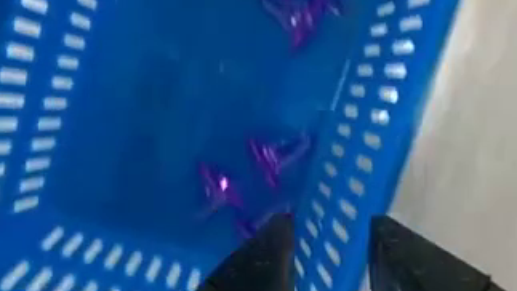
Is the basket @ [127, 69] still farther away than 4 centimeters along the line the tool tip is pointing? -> Yes.
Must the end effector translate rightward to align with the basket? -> No.
